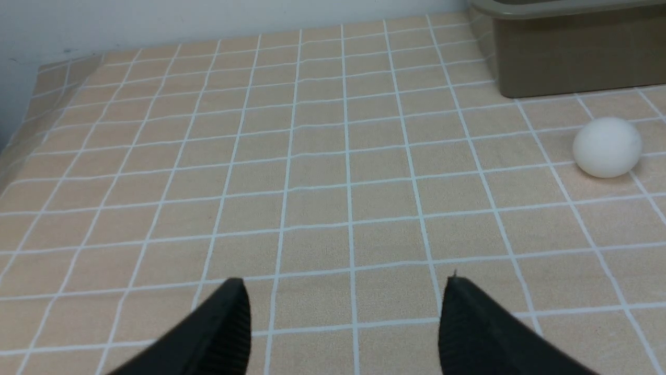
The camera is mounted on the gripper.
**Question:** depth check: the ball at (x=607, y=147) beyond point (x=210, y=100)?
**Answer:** no

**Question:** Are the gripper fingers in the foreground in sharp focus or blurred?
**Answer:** They are blurred.

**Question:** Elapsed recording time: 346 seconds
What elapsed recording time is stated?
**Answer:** 346 seconds

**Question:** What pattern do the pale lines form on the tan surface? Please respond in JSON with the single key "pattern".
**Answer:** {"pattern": "grid"}

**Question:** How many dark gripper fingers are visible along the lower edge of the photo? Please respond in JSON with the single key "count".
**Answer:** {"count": 2}

